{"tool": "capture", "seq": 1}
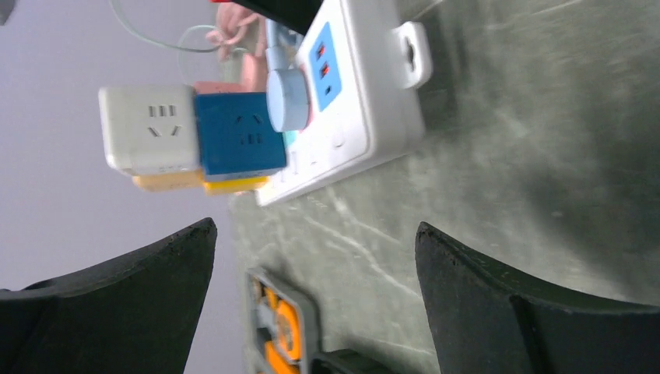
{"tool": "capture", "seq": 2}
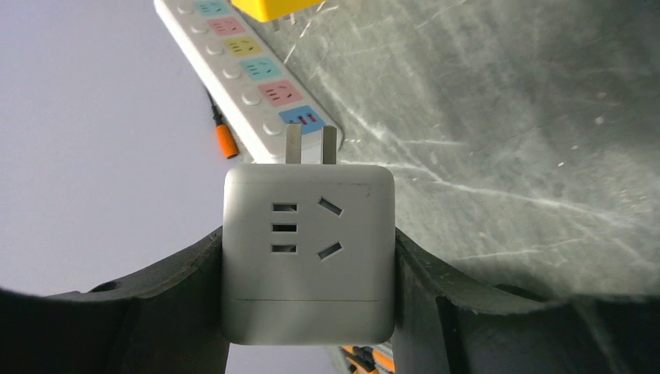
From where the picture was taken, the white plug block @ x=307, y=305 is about 10.3 cm away.
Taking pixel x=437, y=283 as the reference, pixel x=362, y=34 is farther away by 16.1 cm.
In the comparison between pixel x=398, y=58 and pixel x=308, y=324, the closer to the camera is pixel x=308, y=324.
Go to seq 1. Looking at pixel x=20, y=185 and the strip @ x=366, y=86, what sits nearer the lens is the strip @ x=366, y=86.
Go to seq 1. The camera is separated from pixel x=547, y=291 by 7.6 cm.
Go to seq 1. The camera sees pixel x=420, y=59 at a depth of 13.8 cm.
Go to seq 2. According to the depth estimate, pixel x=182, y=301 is 8.5 cm from the camera.
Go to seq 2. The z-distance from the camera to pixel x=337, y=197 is 10.5 cm.
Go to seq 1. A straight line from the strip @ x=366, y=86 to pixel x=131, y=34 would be 67.5 cm long.
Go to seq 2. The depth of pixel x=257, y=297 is 10.3 cm.
